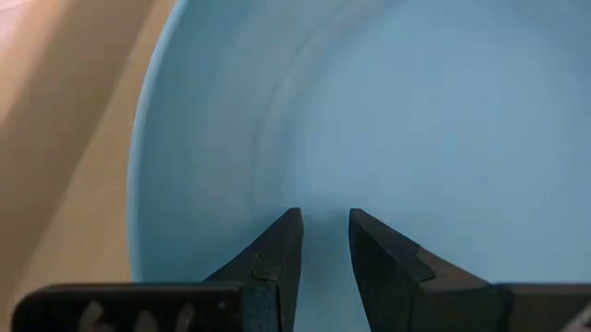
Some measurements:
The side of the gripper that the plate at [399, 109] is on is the right.
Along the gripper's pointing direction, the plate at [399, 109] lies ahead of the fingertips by 22 millimetres.
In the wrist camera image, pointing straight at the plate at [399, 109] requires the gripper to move up.
